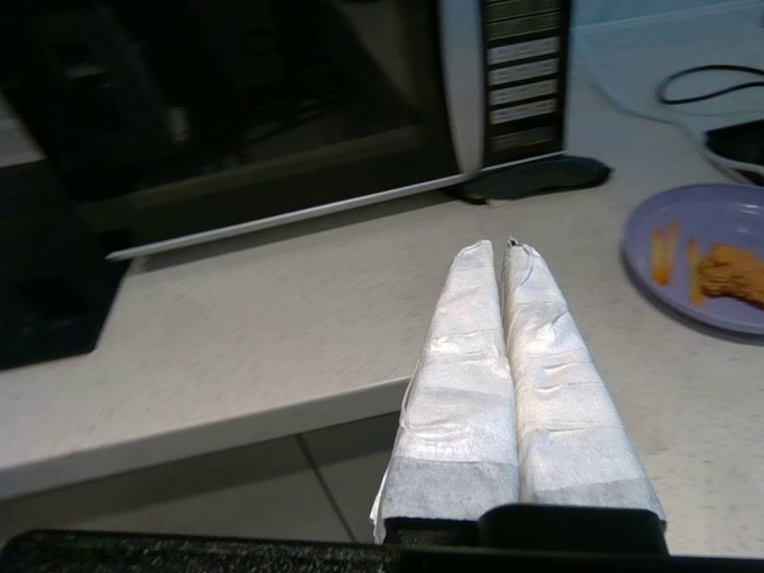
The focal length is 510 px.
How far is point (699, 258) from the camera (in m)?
0.452
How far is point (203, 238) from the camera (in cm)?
51.0
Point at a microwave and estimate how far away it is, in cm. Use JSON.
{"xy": [229, 118], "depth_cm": 44.8}
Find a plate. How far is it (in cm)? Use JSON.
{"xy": [749, 217], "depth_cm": 47.1}
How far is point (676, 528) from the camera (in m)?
0.306
